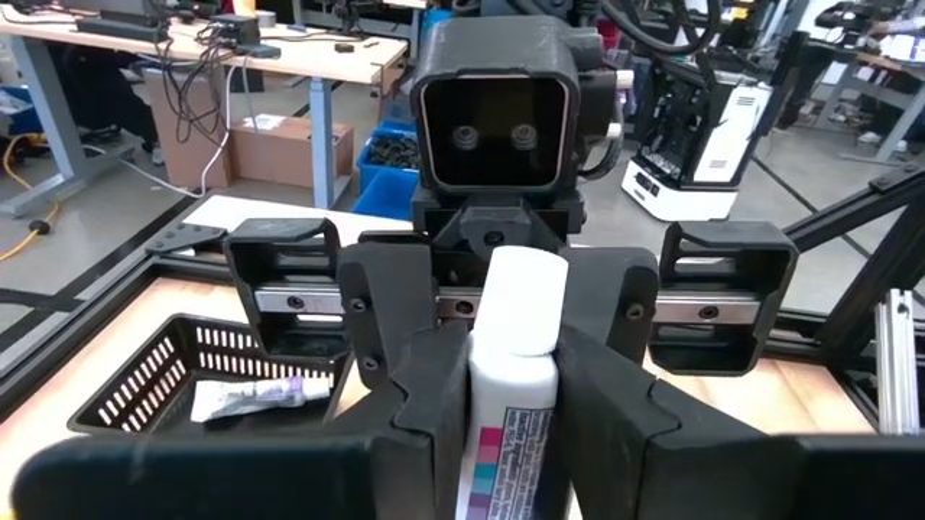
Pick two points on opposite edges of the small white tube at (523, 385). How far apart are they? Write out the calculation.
Actual span ≈ 1.6 cm
Opposite edges: (472, 381), (557, 389)
Span in the image = √((557 - 472)² + (389 - 381)²) = 85 px
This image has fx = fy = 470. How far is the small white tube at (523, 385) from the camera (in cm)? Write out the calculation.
Distance from the camera = focal length × actual span / span in the image = 470 × 1.6 / 85 = 8.8 cm
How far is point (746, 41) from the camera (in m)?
2.644
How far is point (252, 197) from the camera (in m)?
2.239
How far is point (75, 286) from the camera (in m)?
1.669
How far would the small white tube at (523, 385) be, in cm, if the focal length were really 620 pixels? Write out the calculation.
Distance from the camera = focal length × actual span / span in the image = 620 × 1.6 / 85 = 11.7 cm
